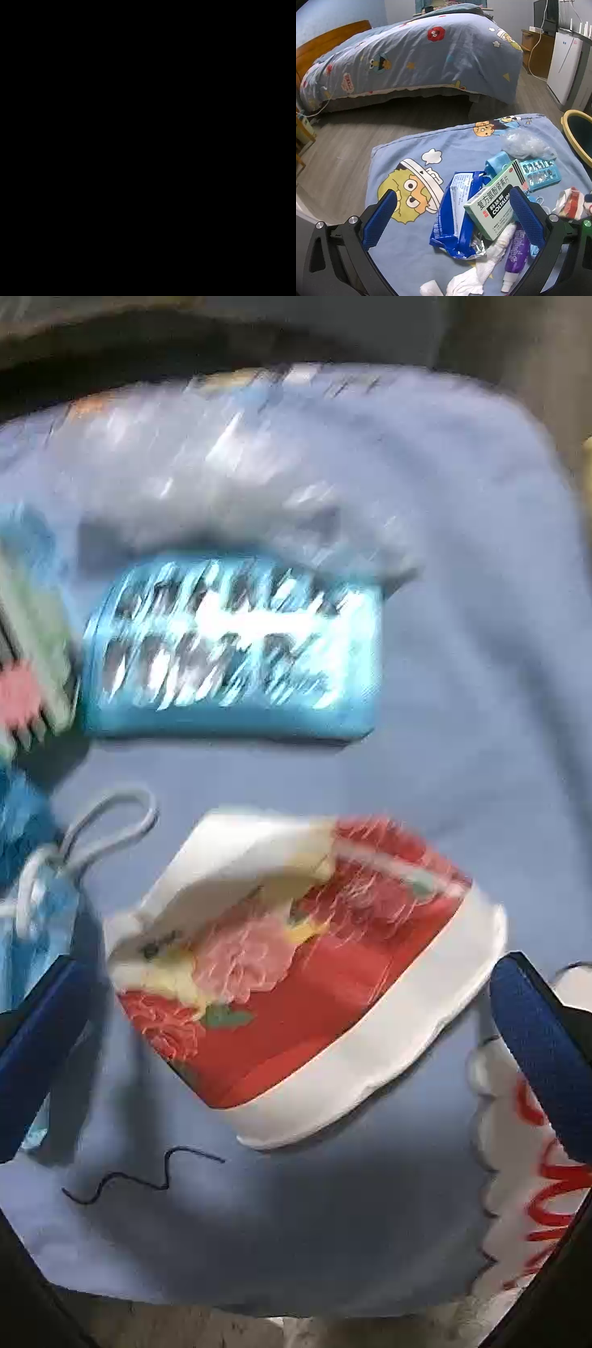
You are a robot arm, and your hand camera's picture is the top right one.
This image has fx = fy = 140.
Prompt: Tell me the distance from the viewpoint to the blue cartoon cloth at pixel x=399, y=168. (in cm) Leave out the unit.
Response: 30.0

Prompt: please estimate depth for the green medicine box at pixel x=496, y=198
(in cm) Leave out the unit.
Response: 17.9

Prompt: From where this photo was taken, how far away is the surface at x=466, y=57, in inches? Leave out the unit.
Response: 17.8

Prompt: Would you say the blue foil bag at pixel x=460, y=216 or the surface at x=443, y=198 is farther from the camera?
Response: surface at x=443, y=198

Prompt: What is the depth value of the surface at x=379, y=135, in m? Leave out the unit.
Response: 0.734

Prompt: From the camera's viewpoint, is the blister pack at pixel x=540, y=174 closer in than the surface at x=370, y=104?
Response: Yes.

